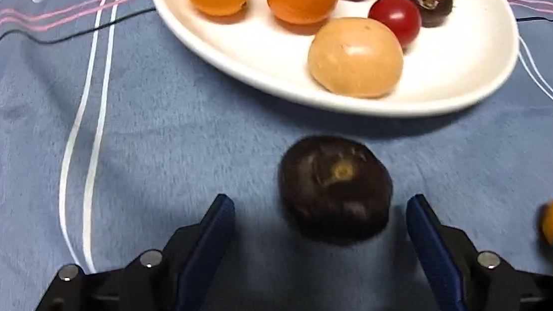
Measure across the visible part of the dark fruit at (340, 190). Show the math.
Real size ≈ 4.3 cm
Endpoints: (278, 181), (390, 198)
Size in pixels = √((390 - 278)² + (198 - 181)²) = 113 px
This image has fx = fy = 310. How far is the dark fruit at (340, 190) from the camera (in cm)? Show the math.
Distance = focal length · real size / size in pixels = 310 · 4.3 / 113 = 11.8 cm
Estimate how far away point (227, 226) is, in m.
0.106
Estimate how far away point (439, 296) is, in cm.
7.5
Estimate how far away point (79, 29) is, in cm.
15.6
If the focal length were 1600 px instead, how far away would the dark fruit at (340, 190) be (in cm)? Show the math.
Distance = focal length · real size / size in pixels = 1600 · 4.3 / 113 = 60.9 cm
